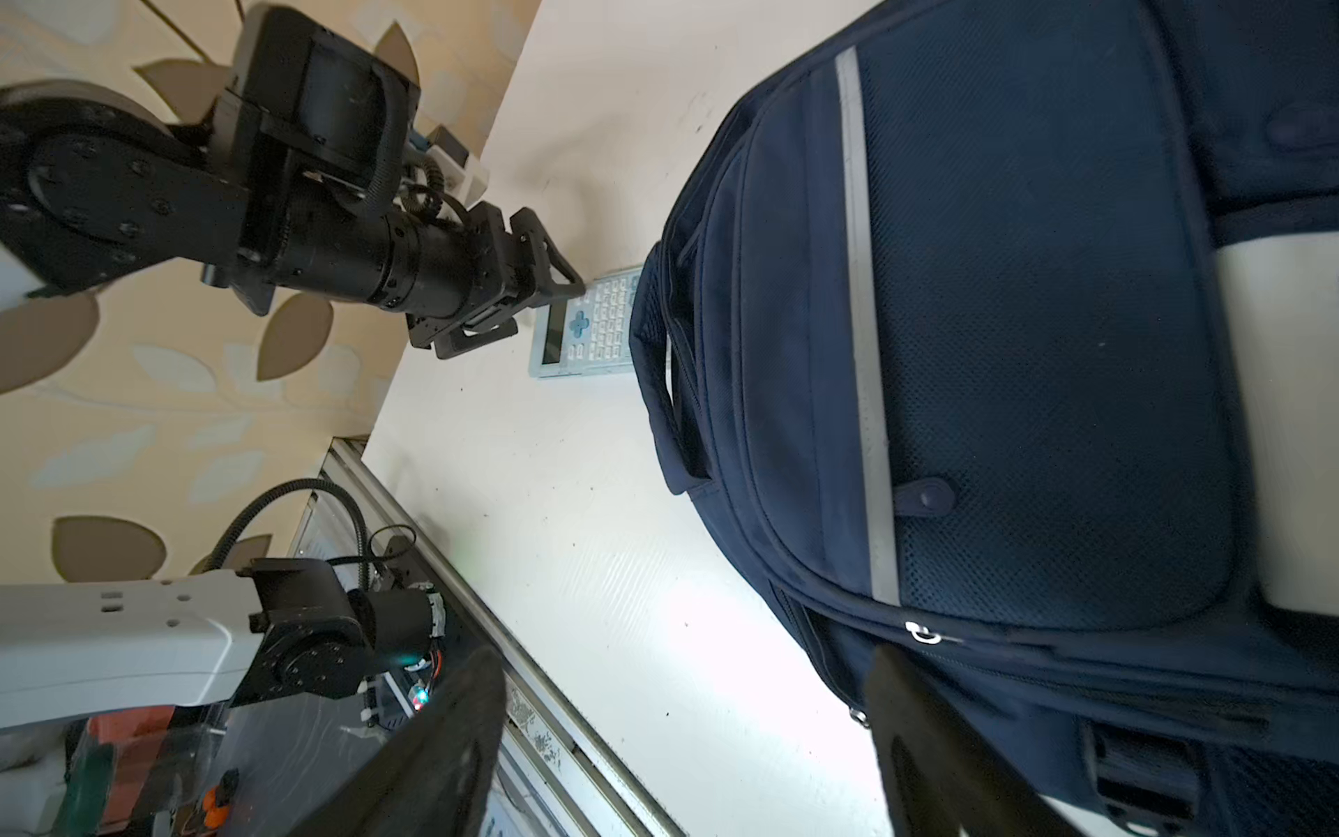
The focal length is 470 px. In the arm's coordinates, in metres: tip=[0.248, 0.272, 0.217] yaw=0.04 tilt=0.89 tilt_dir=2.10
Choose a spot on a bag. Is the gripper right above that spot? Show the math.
Bag: at (946, 405)
Where the gripper would land: (826, 612)
Error right in the image: about 0.057 m
Error up in the image: about 0.071 m
Image right, in the arm's axes = (cos(yaw), sin(yaw)) = (cos(0.04), sin(0.04)) = (0.999, 0.040)
Image up, in the arm's axes = (-sin(yaw), cos(yaw)) = (-0.040, 0.999)
Move = error right * image right + error up * image up = 0.057 * (0.999, 0.040) + 0.071 * (-0.040, 0.999) = (0.054, 0.073) m
Target = tip + move = (0.248, 0.272) + (0.054, 0.073) = (0.302, 0.345) m
Length of the move = sqrt(0.054^2 + 0.073^2) = 0.091 m
Lined up (within 0.02 m)? 0.091 >= 0.02, so no
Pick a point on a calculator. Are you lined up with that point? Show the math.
Calculator: at (579, 326)
Where the gripper would land: (826, 612)
Error right in the image: about -0.211 m
Error up in the image: about 0.207 m
Image right, in the arm's axes = (cos(yaw), sin(yaw)) = (cos(0.04), sin(0.04)) = (0.999, 0.040)
Image up, in the arm's axes = (-sin(yaw), cos(yaw)) = (-0.040, 0.999)
Move = error right * image right + error up * image up = -0.211 * (0.999, 0.040) + 0.207 * (-0.040, 0.999) = (-0.219, 0.198) m
Target = tip + move = (0.248, 0.272) + (-0.219, 0.198) = (0.029, 0.470) m
Length of the move = sqrt((-0.219)^2 + 0.198^2) = 0.295 m
Lined up (within 0.02 m)? 0.295 >= 0.02, so no
